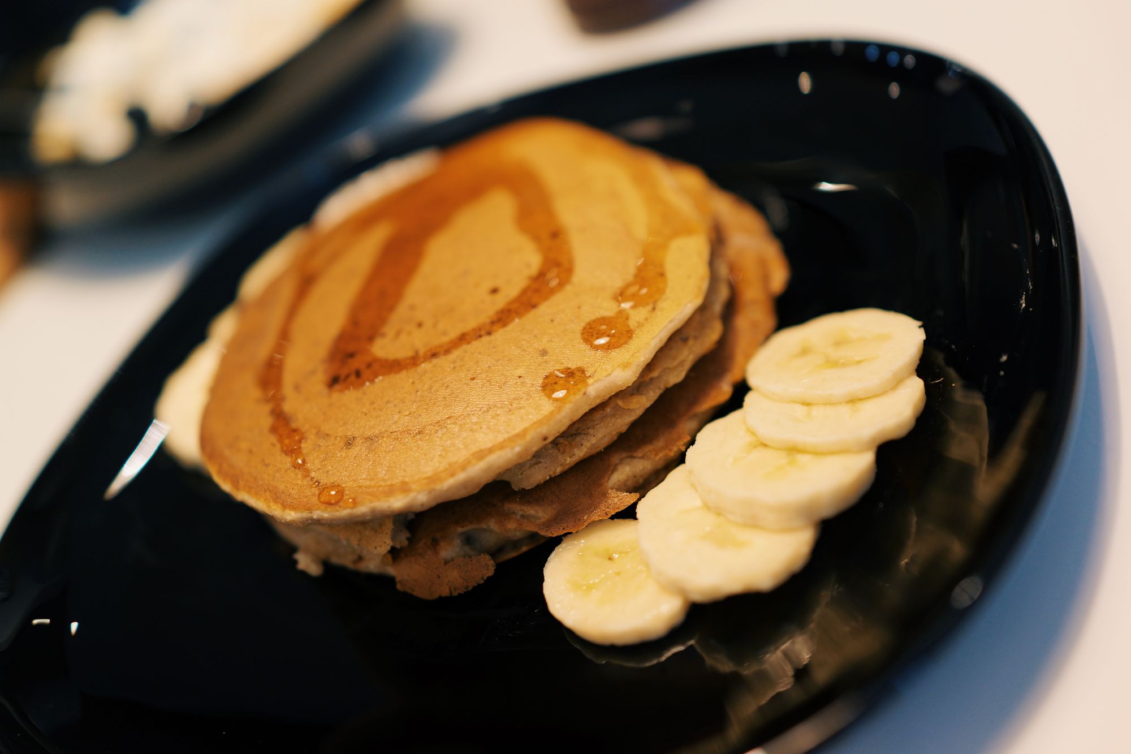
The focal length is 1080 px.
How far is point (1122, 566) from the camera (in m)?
0.180
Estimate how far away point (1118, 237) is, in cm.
22.2
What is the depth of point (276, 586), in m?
0.234
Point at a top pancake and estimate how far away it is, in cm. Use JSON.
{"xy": [453, 324], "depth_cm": 23.1}
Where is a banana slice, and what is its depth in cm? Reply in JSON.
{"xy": [771, 477], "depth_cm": 19.0}
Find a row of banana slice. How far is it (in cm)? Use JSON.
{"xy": [750, 482], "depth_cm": 19.1}
